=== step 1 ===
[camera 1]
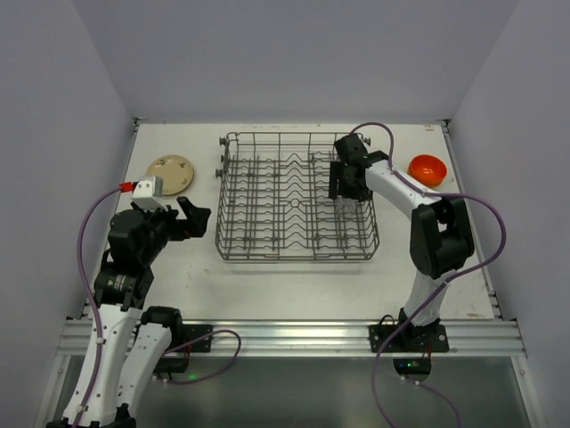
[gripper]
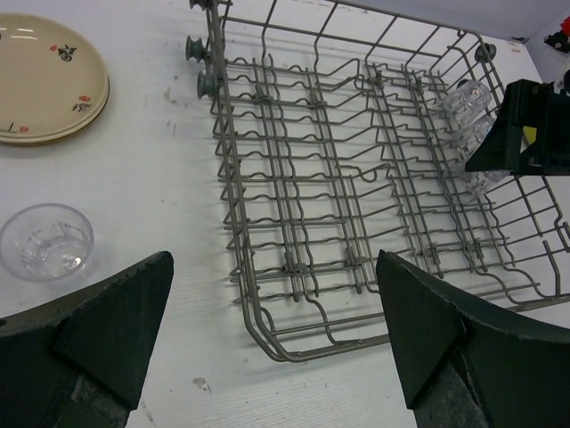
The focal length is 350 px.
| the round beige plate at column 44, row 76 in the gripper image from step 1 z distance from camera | 14.2 in |
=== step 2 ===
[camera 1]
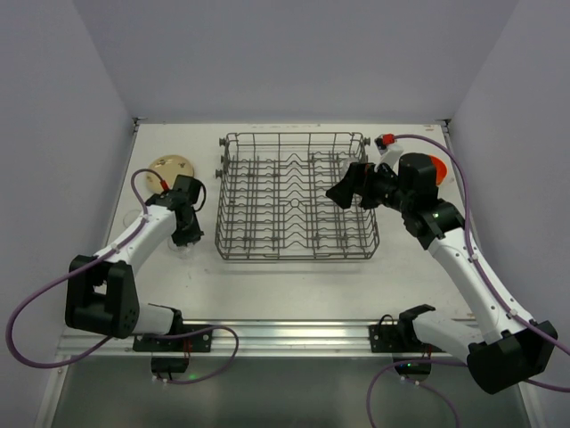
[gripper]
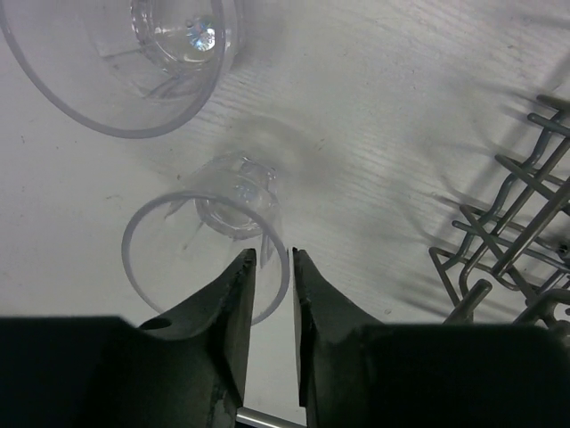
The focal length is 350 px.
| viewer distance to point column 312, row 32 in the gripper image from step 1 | 20.4 in |
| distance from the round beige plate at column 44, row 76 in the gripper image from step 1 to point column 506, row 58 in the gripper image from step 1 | 33.5 in |
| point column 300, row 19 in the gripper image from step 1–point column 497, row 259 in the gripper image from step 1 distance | 19.1 in |
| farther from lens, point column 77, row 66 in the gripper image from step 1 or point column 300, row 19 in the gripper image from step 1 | point column 300, row 19 in the gripper image from step 1 |
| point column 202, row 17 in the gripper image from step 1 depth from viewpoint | 19.1 in |
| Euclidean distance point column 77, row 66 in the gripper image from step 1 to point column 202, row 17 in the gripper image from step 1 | 7.6 in |
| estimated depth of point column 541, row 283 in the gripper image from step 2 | 7.7 in |
